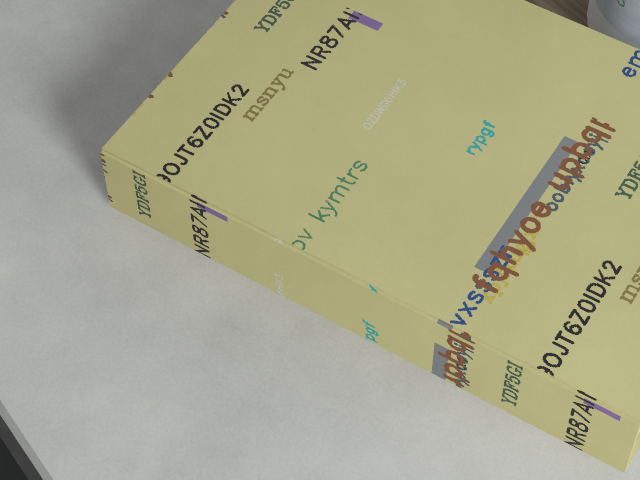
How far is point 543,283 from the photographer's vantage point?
454 mm

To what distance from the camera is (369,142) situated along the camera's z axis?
48.4cm

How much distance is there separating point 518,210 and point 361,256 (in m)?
0.048

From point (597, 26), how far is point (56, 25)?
180mm

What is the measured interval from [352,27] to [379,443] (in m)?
0.135

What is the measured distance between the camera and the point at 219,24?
51.2cm

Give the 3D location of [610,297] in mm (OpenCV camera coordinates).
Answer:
(80, 16, 451)

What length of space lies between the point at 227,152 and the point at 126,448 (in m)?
0.092

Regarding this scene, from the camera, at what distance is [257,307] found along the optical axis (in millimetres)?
483

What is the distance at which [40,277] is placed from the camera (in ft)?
1.606

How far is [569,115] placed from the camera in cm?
49.0

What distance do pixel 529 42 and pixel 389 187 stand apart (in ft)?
0.237

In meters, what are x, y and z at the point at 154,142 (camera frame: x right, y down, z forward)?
(-0.049, -0.029, 0.484)

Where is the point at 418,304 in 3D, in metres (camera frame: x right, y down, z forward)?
(0.027, 0.018, 0.450)

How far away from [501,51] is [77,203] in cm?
13.9

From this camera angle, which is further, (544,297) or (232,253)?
(232,253)

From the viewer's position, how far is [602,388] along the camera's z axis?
43.4cm

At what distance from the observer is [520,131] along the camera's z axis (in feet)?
1.594

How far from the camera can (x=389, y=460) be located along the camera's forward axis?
0.453 m

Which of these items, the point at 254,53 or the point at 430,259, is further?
the point at 254,53
